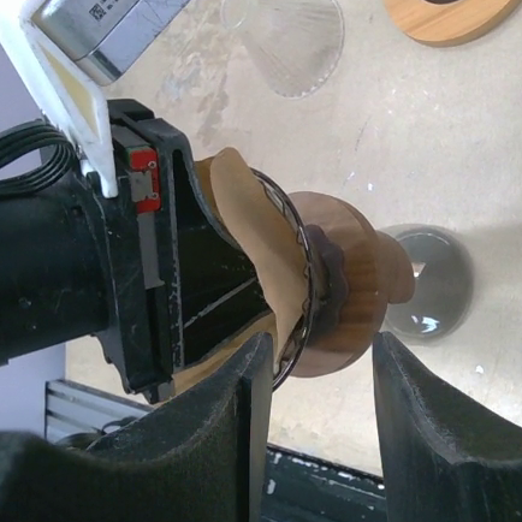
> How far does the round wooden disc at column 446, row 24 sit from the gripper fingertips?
0.311 meters.
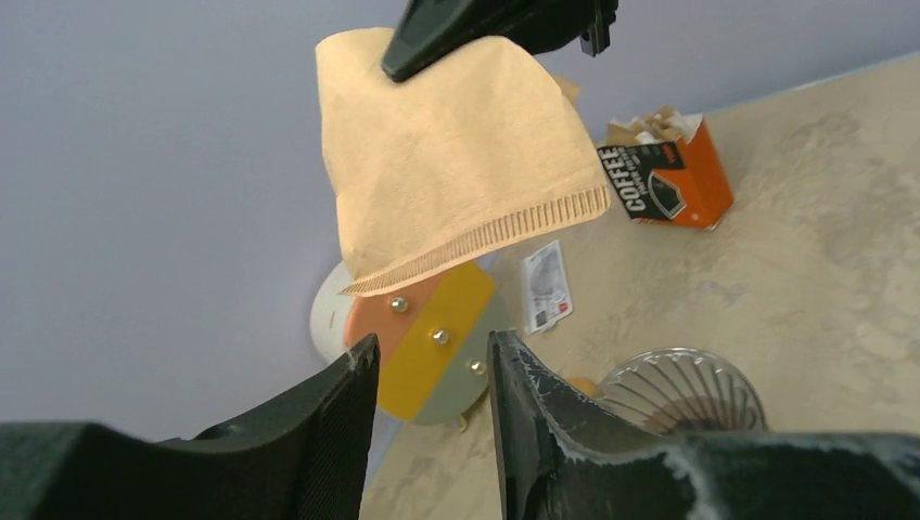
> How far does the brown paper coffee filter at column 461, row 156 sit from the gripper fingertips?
0.058 meters.
